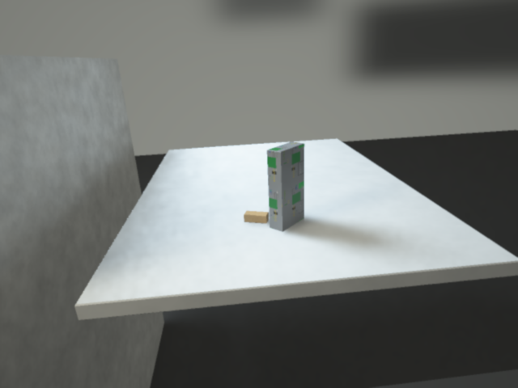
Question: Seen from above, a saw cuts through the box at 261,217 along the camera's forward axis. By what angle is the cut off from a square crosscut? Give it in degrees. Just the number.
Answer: 14

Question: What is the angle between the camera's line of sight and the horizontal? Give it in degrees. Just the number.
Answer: 21

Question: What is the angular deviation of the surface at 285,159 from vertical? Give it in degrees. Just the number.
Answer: 0

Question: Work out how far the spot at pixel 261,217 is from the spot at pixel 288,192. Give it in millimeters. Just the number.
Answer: 90

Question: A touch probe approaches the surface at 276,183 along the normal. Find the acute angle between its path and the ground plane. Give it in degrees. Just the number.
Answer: 0

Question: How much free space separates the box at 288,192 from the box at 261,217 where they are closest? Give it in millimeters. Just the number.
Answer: 18

